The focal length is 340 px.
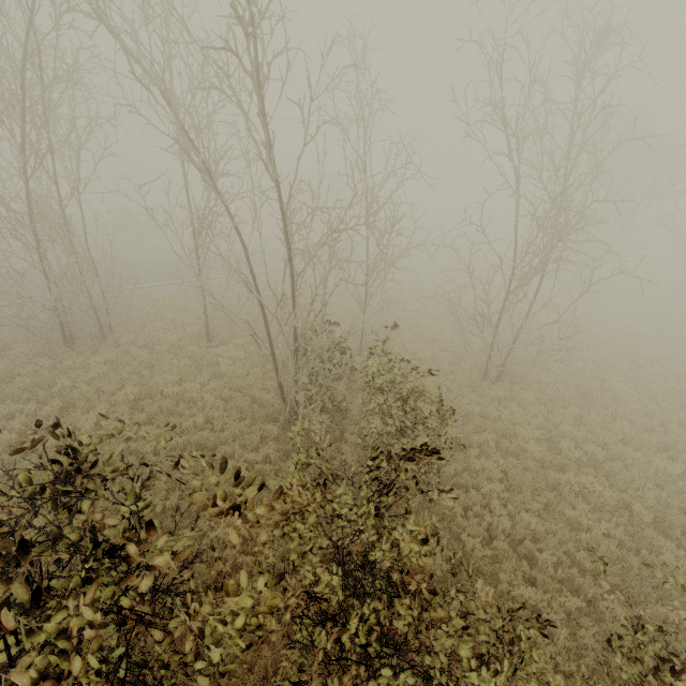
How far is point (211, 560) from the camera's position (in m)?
6.90

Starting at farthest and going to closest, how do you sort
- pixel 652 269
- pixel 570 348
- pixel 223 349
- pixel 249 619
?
1. pixel 652 269
2. pixel 223 349
3. pixel 570 348
4. pixel 249 619

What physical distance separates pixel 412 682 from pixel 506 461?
27.2ft

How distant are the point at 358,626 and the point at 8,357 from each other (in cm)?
1560

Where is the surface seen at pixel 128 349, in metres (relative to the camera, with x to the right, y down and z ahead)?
(-8.59, 0.28, 13.70)

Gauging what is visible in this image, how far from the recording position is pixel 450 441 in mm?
6551

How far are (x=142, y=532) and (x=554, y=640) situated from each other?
6781 mm

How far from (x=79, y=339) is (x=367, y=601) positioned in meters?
16.2

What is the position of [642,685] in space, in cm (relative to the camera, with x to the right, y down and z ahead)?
(247, 282, 283)

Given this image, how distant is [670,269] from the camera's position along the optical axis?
32.3 metres

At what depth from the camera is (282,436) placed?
995 cm

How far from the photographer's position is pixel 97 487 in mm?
2580

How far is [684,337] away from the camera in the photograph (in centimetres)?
1761

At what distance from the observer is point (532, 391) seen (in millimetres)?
12219

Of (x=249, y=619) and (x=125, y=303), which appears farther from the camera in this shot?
(x=125, y=303)

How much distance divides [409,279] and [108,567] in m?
24.0

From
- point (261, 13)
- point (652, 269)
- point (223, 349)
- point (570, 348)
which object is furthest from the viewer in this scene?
point (652, 269)

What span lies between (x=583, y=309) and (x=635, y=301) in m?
5.11

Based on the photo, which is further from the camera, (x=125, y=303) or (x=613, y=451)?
(x=125, y=303)

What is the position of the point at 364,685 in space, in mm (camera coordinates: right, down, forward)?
(189, 2949, 2953)

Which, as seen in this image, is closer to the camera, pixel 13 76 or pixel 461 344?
pixel 13 76
